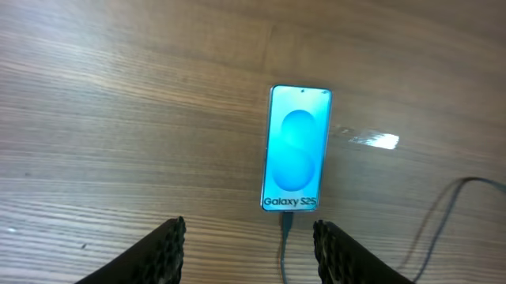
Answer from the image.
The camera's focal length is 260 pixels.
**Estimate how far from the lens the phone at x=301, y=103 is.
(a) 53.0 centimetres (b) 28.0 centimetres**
b

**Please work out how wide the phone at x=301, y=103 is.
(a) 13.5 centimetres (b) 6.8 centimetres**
b

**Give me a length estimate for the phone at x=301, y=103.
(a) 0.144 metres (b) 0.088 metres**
a

